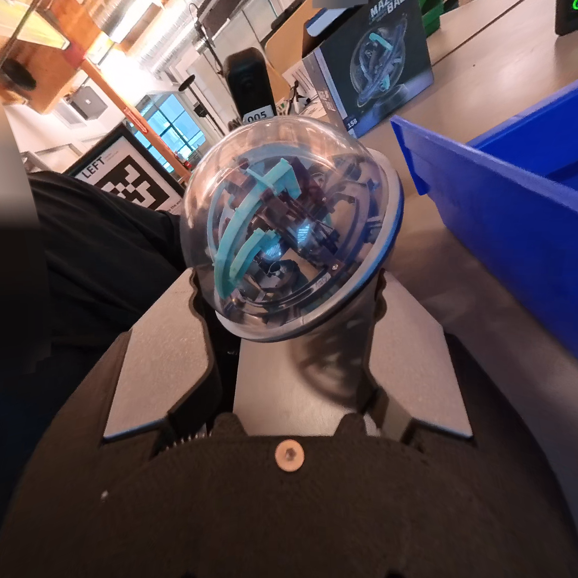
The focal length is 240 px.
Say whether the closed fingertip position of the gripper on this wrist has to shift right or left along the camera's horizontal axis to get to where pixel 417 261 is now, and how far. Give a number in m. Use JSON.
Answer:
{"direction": "right", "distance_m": 0.110}

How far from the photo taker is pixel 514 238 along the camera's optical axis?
100mm

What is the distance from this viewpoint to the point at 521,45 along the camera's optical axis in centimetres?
35.1

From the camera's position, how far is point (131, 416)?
0.06 metres

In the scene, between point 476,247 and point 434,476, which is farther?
point 476,247

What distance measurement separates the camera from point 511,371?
0.12m

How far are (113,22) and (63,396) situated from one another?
5.15 m

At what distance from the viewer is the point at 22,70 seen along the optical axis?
3.77 metres

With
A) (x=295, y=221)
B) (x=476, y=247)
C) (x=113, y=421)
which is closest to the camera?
(x=113, y=421)

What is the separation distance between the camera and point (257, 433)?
18.6cm

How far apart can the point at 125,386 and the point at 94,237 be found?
0.35m

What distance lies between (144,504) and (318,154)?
0.466 ft

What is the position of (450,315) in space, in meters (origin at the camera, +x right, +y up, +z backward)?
(0.107, -0.018, -0.161)

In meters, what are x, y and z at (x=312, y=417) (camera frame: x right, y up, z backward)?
(0.016, -0.090, -0.170)

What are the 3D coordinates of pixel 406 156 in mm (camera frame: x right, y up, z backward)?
(91, 102, -187)

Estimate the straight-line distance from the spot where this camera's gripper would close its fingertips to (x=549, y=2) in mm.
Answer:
655

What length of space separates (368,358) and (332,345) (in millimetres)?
127

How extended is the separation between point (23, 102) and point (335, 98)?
6.28 metres

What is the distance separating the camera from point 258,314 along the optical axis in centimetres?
12.1

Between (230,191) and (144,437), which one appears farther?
(230,191)

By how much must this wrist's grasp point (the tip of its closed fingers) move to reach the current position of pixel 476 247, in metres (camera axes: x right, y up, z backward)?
(0.125, 0.013, -0.009)

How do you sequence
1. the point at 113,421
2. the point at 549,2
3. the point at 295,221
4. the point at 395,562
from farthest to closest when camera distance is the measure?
the point at 549,2, the point at 295,221, the point at 113,421, the point at 395,562

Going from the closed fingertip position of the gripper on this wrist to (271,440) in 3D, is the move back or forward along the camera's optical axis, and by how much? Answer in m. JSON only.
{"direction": "back", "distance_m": 0.101}

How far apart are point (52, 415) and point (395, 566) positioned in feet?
0.99

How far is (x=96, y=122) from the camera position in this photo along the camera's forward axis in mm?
4849

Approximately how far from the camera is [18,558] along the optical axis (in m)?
0.04

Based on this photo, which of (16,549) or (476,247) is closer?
(16,549)
